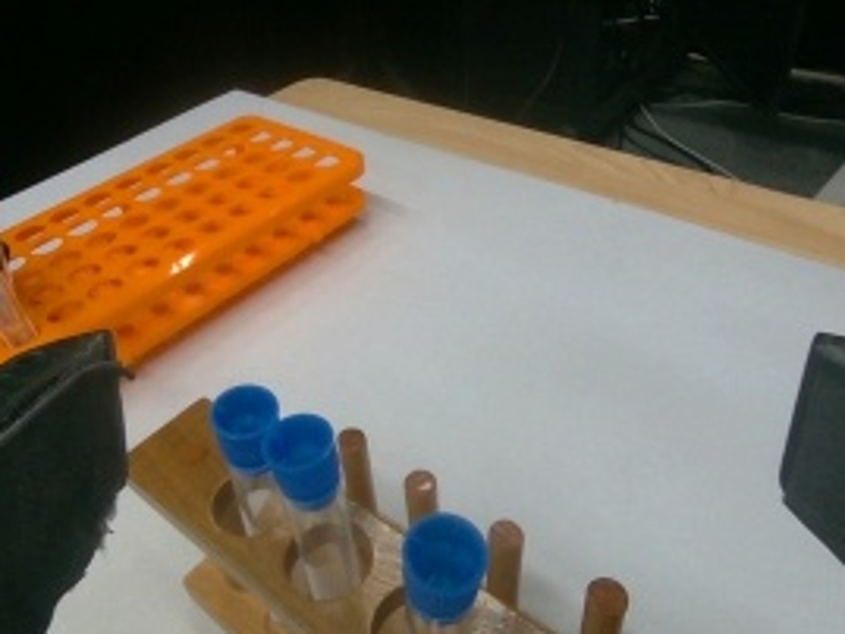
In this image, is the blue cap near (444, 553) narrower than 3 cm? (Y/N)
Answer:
Y
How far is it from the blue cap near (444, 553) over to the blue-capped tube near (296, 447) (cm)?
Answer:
4.3
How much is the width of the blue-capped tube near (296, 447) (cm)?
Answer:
1.4
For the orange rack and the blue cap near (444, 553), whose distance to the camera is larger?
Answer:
orange rack
